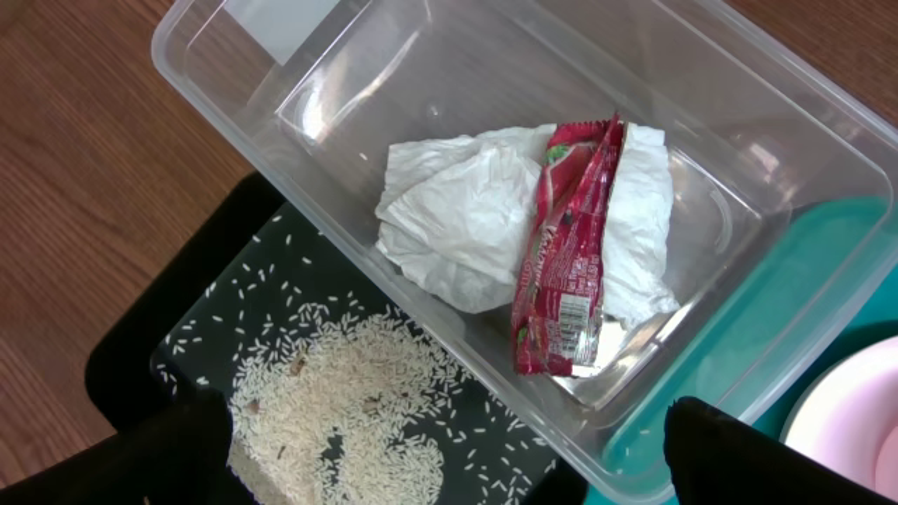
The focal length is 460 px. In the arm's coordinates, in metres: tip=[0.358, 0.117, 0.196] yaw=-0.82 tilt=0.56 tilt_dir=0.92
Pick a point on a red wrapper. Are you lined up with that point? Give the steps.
Red wrapper: pixel (556, 309)
Spot straight below the gripper: (471, 355)
Error right in the image: about 0.042 m
Error up in the image: about 0.020 m
Image right, in the arm's axes = (cos(yaw), sin(yaw)) = (cos(-0.82), sin(-0.82)) = (0.682, -0.731)
Image up, in the arm's axes = (-sin(yaw), cos(yaw)) = (0.731, 0.682)
Move = error right * image right + error up * image up = 0.042 * (0.682, -0.731) + 0.020 * (0.731, 0.682) = (0.043, -0.017) m
Goal = tip + move = (0.358, 0.117) + (0.043, -0.017) = (0.401, 0.100) m
Length of the move = sqrt(0.043^2 + (-0.017)^2) = 0.046 m
Lined up (within 0.02 m)? 0.046 >= 0.02, so no
